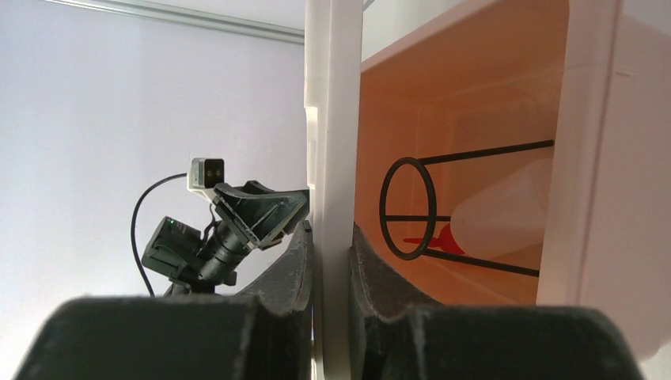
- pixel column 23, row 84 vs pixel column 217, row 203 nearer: pixel column 217, row 203
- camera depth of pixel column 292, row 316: 4.0 cm
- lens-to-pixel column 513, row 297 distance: 30.4 cm
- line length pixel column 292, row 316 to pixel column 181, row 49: 91.9 cm
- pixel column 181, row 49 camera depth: 80.6 cm
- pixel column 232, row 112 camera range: 85.6 cm
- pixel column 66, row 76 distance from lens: 74.1 cm
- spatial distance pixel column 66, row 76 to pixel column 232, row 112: 35.5 cm
